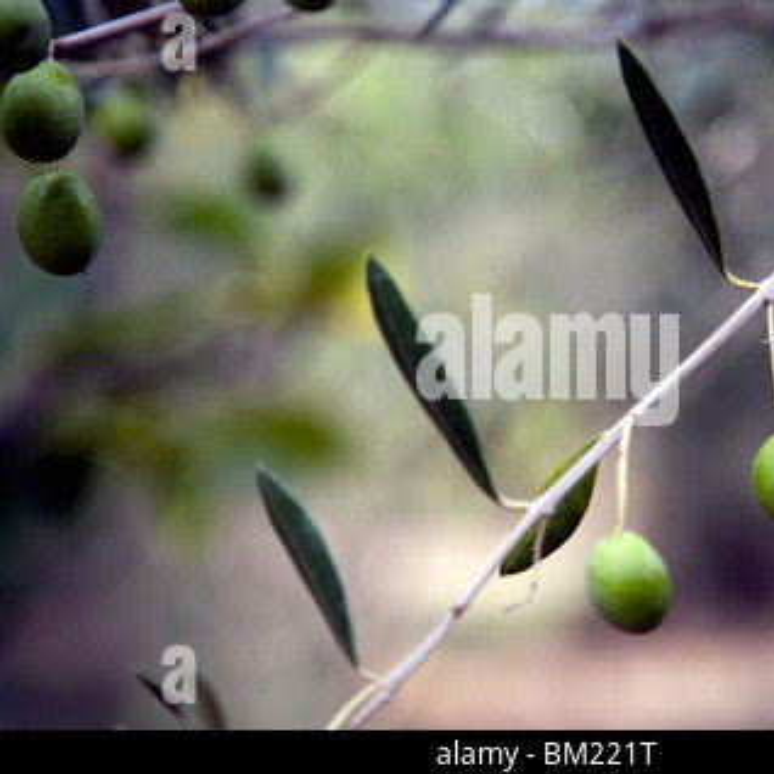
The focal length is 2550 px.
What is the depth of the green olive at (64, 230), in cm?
49.6
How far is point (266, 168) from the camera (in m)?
0.830
